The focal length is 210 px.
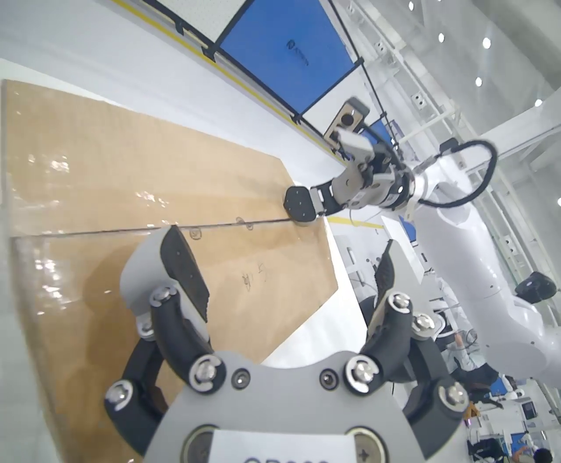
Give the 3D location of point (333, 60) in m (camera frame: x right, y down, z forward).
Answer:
(0.598, -2.097, 2.470)

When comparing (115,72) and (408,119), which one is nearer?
(115,72)

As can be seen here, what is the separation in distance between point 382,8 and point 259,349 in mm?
7133

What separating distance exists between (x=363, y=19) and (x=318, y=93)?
3.60m

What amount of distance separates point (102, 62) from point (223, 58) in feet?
4.87

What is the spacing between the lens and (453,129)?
4.95 m

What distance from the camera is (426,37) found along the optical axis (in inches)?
174.73

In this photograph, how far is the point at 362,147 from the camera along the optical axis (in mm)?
200

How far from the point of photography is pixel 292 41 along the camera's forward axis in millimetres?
2136

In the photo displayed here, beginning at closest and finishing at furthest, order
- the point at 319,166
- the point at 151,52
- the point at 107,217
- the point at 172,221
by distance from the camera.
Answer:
the point at 107,217 → the point at 172,221 → the point at 151,52 → the point at 319,166

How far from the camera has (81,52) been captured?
0.98 metres

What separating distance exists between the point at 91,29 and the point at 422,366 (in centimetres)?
198.7

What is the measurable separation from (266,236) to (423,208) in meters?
0.23

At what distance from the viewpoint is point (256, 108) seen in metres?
2.41

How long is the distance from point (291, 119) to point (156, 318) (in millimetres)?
3632

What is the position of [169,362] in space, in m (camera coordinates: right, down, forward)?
(-0.038, 0.044, 0.067)

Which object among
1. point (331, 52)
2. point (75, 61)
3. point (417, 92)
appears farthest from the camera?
point (417, 92)

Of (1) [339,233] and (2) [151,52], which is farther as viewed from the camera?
(1) [339,233]

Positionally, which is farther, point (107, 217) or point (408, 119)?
point (408, 119)

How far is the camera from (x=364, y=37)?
4.63 m

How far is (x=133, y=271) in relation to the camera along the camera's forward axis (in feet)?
0.28

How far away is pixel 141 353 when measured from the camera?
77 millimetres

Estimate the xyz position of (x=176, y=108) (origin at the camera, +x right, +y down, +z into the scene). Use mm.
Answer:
(-737, -845, 1394)
